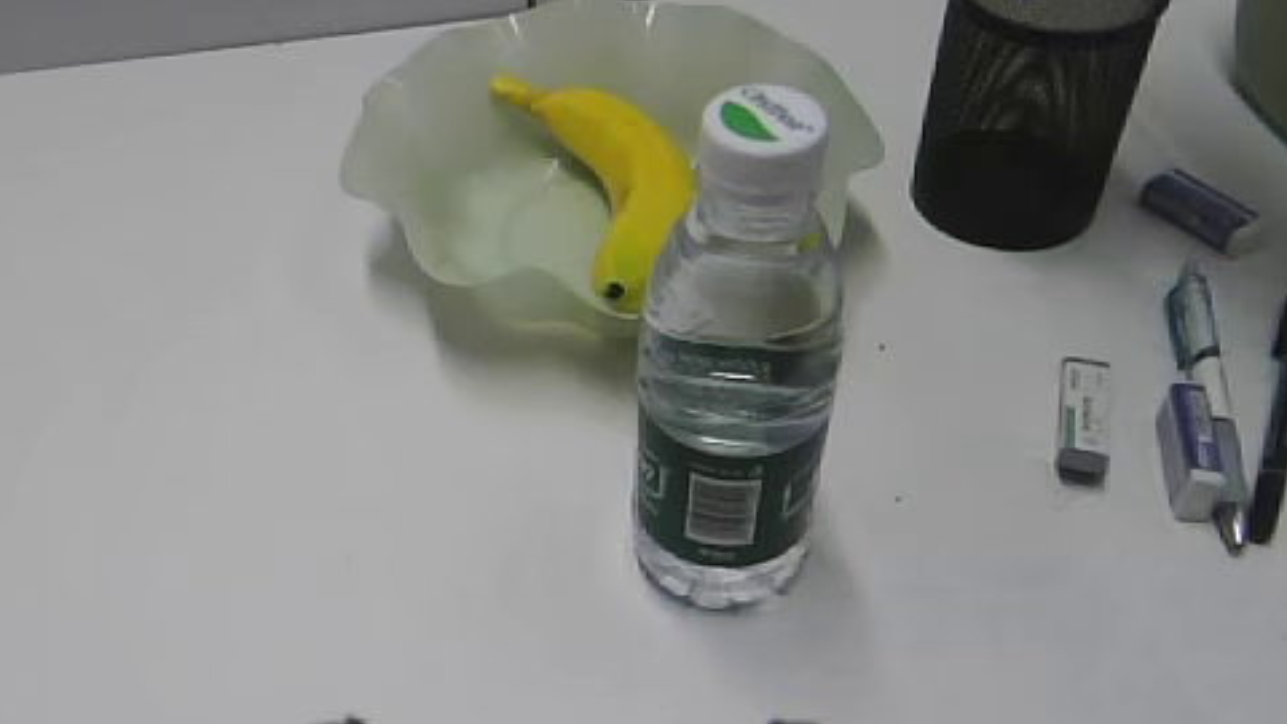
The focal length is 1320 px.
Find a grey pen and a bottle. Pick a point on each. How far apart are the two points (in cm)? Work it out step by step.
Grey pen: pixel (1189, 309), depth ≈ 51.4 cm
Bottle: pixel (741, 312), depth ≈ 34.8 cm
Gap in the image plane ≈ 20.0 cm
Depth gap = 51.4 - 34.8 = 16.6 cm
Total distance = sqrt(gap in the image plane^2 + depth gap^2) = sqrt(20.0^2 + 16.6^2) = 26.0 cm
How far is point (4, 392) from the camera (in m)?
0.52
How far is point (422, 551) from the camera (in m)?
0.46
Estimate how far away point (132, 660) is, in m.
0.43
